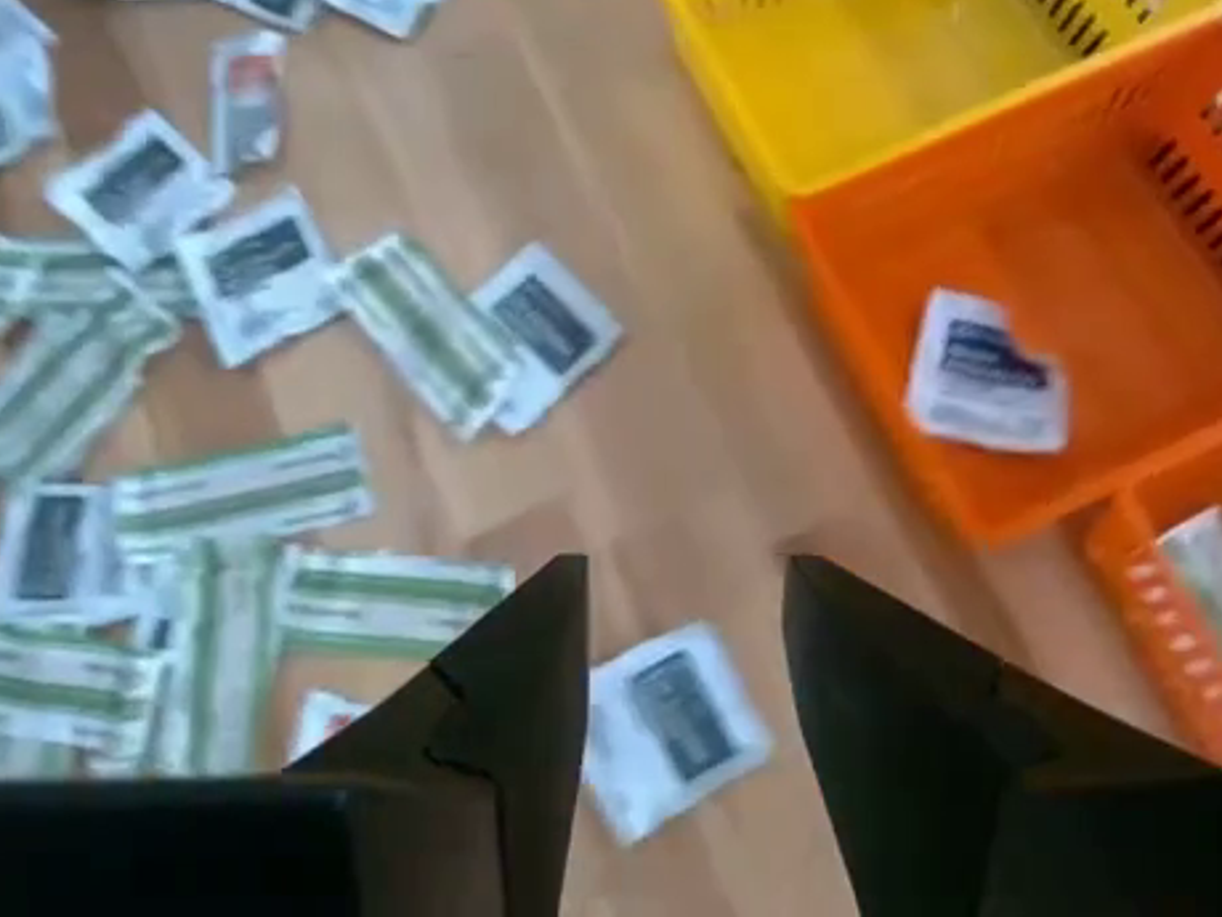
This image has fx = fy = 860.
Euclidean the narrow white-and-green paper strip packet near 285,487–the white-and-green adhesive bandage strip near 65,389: 9.1 centimeters.
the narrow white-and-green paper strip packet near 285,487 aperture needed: 3.0 centimeters.
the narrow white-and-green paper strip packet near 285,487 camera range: 29.7 centimeters.
